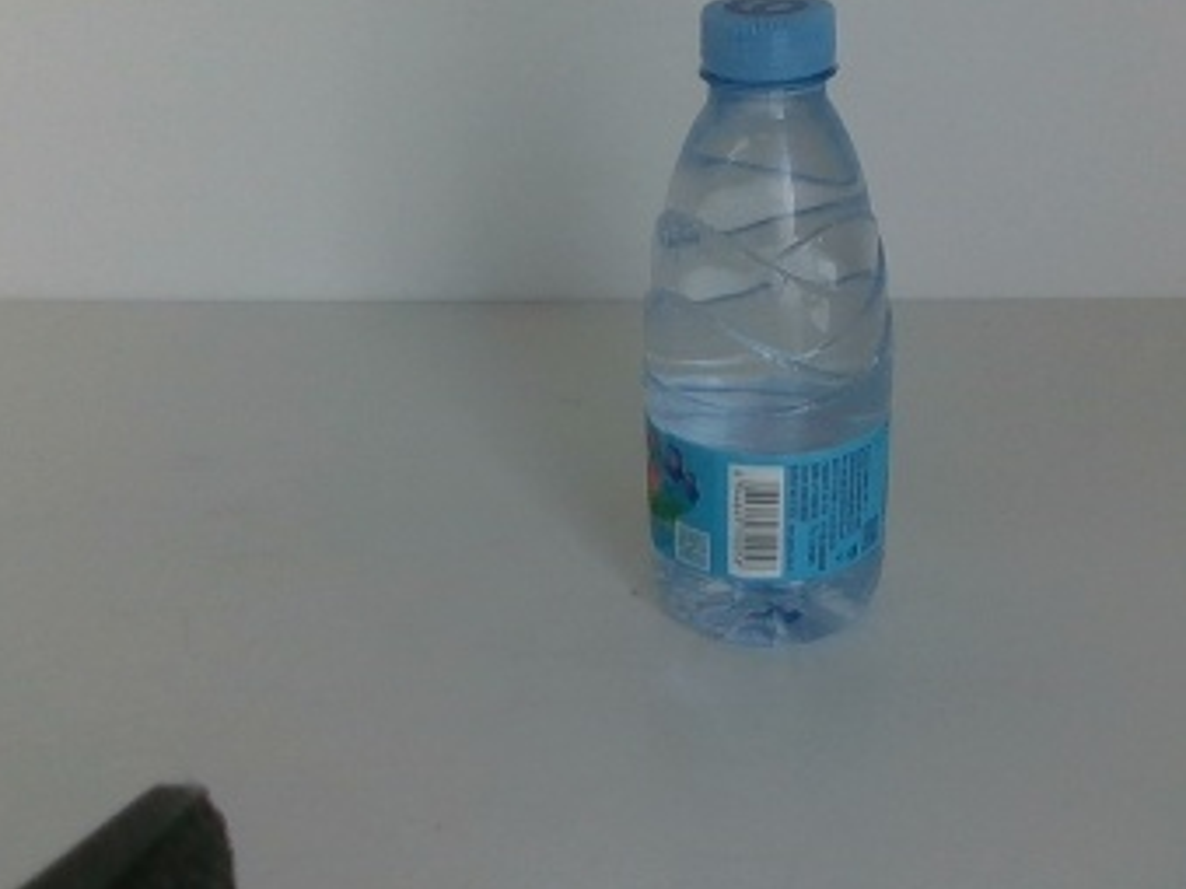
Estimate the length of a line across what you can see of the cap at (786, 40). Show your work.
Real size ≈ 3.0 cm
Endpoints: (701, 40), (834, 40)
Apparent size = 834 - 701 = 133 px
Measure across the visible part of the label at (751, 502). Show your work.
Real size ≈ 5.9 cm
Endpoints: (647, 501), (882, 505)
Apparent size = √((882 - 647)² + (505 - 501)²) = 235 px
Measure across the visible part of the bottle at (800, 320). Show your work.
Real size ≈ 5.9 cm
Endpoints: (645, 320), (890, 320)
Apparent size = 890 - 645 = 245 px
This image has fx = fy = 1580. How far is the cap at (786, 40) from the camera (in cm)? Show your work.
Depth = focal length · real size / apparent size = 1580 · 3.0 / 133 = 35.6 cm
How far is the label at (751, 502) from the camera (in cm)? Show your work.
Depth = focal length · real size / apparent size = 1580 · 5.9 / 235 = 39.7 cm
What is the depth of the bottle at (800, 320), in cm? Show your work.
Depth = focal length · real size / apparent size = 1580 · 5.9 / 245 = 38.0 cm
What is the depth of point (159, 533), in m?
0.485
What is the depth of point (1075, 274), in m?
0.614
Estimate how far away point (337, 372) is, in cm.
59.0
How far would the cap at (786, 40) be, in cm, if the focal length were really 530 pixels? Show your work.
Depth = focal length · real size / apparent size = 530 · 3.0 / 133 = 12.0 cm
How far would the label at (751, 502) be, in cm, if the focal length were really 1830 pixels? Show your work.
Depth = focal length · real size / apparent size = 1830 · 5.9 / 235 = 45.9 cm
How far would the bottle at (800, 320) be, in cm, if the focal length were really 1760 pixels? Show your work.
Depth = focal length · real size / apparent size = 1760 · 5.9 / 245 = 42.4 cm
